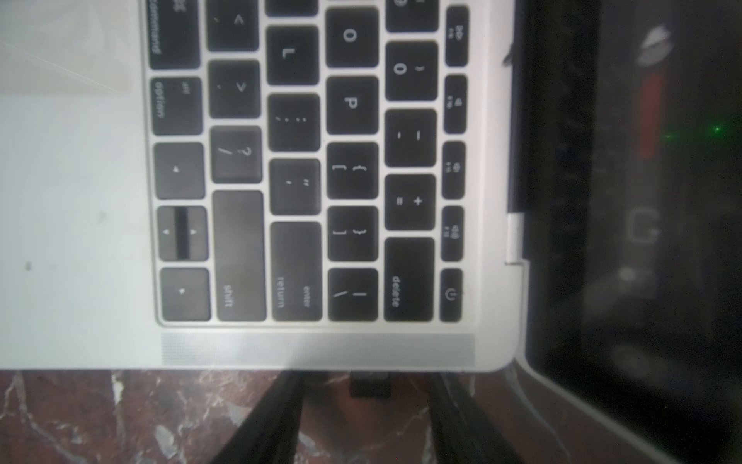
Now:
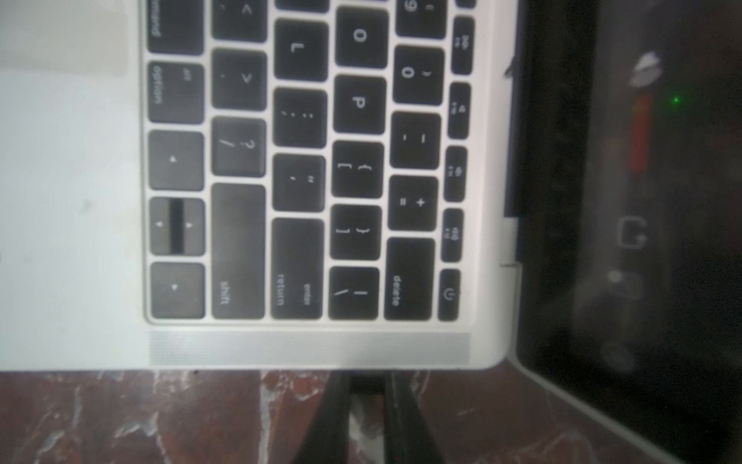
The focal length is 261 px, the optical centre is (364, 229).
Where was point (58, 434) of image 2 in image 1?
out of view
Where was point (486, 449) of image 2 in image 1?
out of view
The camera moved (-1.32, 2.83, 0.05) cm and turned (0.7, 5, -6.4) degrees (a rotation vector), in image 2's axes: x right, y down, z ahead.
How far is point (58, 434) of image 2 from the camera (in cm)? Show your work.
Match in image 1: out of view, so can't triangulate
Estimated depth ≈ 9.2 cm
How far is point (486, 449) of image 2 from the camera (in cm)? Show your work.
Match in image 1: out of view, so can't triangulate
Estimated depth ≈ 10.4 cm
